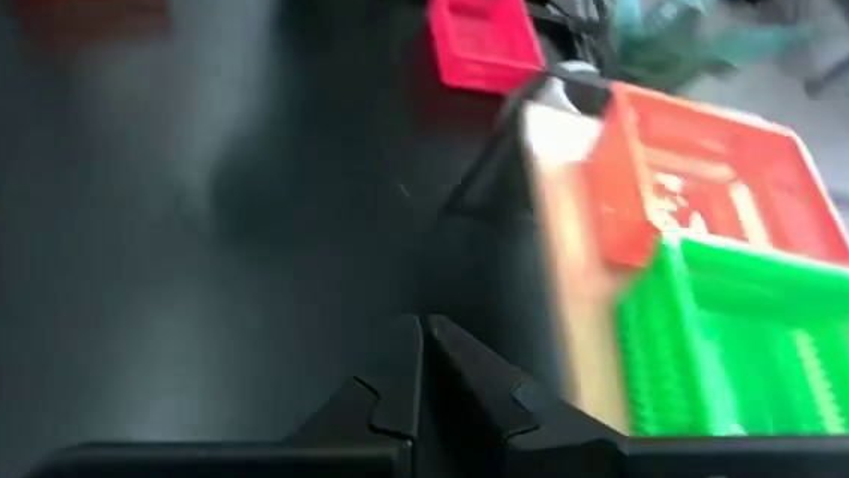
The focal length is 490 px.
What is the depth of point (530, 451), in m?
0.05
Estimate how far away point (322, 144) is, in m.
0.46
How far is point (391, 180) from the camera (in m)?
0.47
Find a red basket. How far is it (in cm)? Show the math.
Pixel: (697, 170)
Opposite edges: (583, 174), (816, 174)
Apparent size = 816 − 583 = 233 px
True size ≈ 15.7 cm
Depth = focal length × true size / apparent size = 490 × 15.7 / 233 = 33.0 cm
